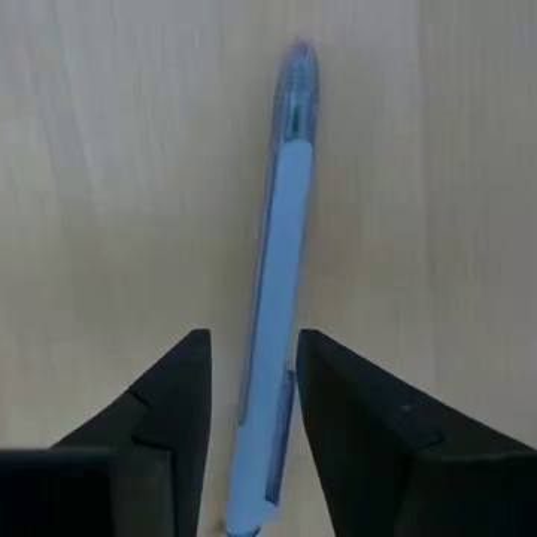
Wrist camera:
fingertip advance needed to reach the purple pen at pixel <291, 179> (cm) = 2.7
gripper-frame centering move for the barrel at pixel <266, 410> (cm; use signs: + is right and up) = [0.7, -2.8]
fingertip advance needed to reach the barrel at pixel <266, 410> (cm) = 1.9
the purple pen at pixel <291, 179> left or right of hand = right
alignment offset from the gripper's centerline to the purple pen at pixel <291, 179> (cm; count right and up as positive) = [1.1, 3.6]
